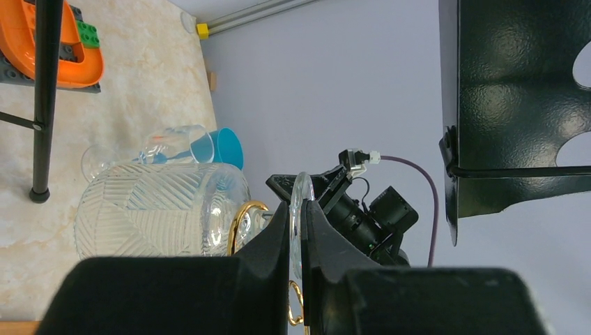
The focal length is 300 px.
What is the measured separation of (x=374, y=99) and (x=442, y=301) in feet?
2.552

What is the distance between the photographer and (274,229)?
106 mm

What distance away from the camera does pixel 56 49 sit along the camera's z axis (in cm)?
20.7

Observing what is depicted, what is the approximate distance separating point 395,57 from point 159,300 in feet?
2.637

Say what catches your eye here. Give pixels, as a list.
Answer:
- wine glass (160, 210)
- rack (233, 236)

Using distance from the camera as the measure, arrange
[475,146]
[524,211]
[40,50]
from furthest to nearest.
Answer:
[524,211] → [40,50] → [475,146]

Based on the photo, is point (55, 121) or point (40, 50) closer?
point (40, 50)

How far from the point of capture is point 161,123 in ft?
1.974

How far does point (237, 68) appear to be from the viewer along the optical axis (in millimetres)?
859

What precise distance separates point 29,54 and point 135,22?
263mm

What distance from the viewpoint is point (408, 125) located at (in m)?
0.748

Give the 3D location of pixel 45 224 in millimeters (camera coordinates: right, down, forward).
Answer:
(-316, 70, 369)

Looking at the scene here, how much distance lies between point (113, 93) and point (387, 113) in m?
0.593

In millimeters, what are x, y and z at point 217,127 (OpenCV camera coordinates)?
(-245, -119, 892)

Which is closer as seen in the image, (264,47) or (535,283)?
(535,283)

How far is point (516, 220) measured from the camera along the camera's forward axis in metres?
0.688

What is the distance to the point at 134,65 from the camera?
55.7 centimetres

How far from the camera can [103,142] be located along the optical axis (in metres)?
0.466
